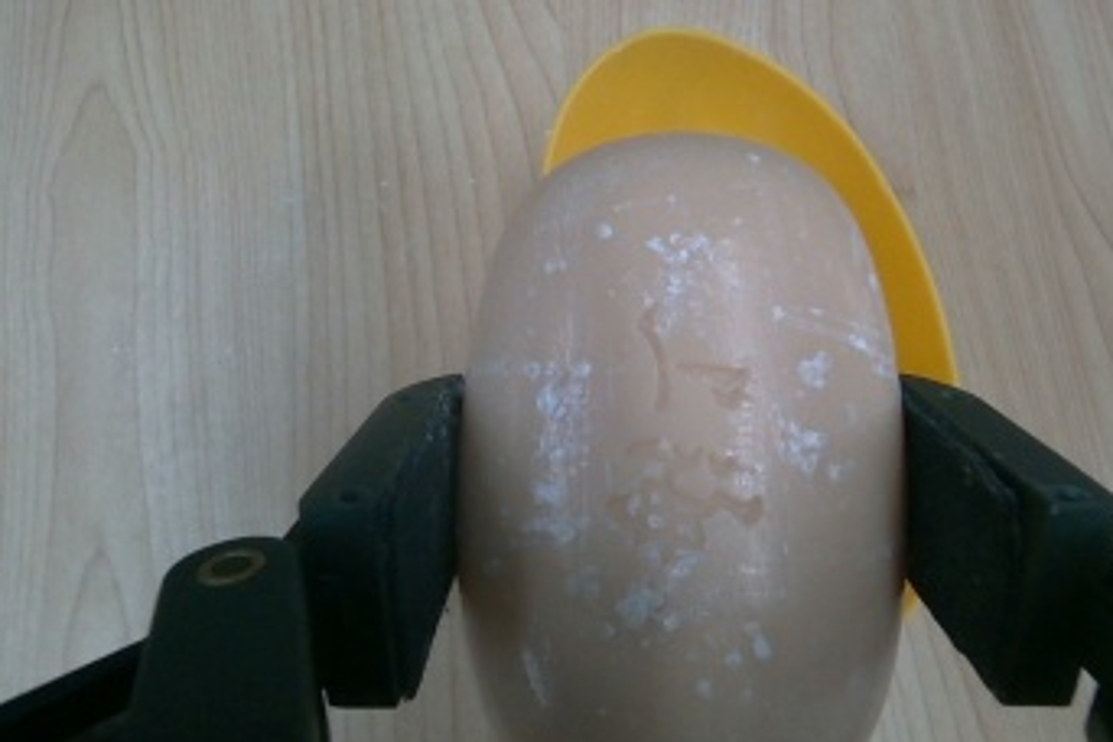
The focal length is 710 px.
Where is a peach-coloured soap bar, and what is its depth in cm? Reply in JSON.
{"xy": [681, 434], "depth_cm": 6.9}
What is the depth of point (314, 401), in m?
0.184
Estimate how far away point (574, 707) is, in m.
0.068
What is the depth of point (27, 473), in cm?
17.6
